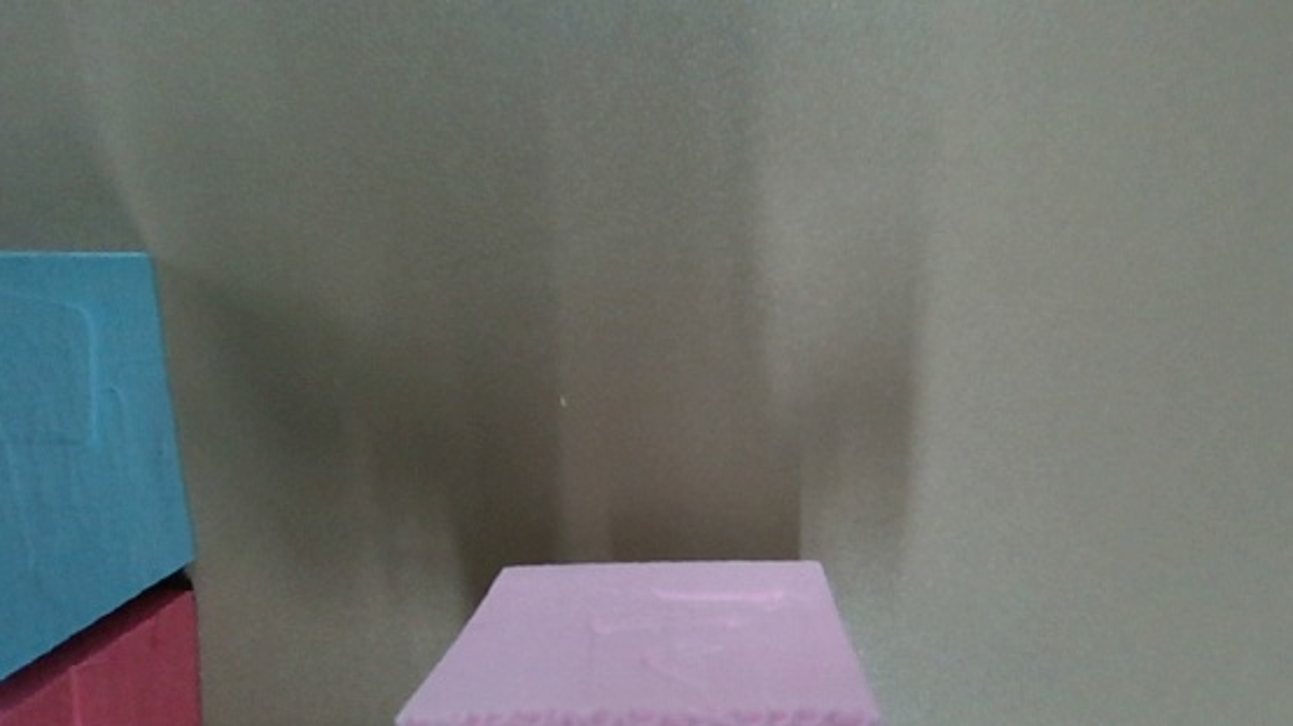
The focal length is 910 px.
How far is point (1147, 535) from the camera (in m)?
0.19
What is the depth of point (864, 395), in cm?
17.8
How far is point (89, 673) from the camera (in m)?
0.15
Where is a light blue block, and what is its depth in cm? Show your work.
Pixel: (71, 482)
Opposite edges: (77, 255), (77, 631)
Size in pixels = 631 - 255 = 376 px
Real size: about 6.2 cm
Distance from the camera = focal length * real size / size in pixels = 910 * 6.2 / 376 = 15.0 cm
